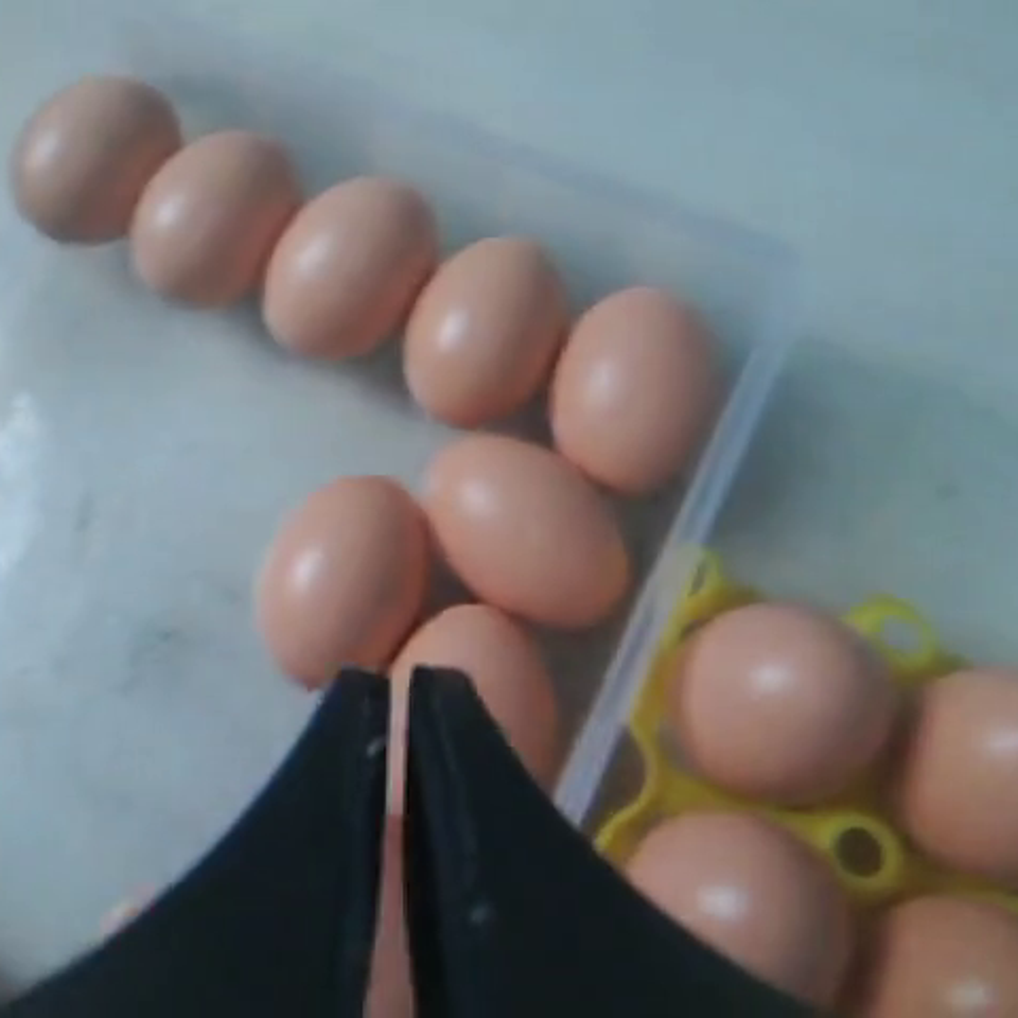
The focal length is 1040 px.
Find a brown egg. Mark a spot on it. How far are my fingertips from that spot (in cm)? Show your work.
Where the fingertips would meet: at (401, 741), depth ≈ 12.0 cm
Brown egg: at (85, 153), depth ≈ 29.6 cm
Ahead = object depth − fingertip depth = 29.6 − 12.0 = 17.6 cm
Right of the fingertips ≈ -9.0 cm
Down from the fingertips ≈ -11.9 cm
Straight-line distance = √(ahead² + right² + down²) = √(17.6² + (-9.0)² + (-11.9)²) = 23.1 cm
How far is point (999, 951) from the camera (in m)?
0.192
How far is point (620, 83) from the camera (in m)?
0.343
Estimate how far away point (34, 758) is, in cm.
28.7
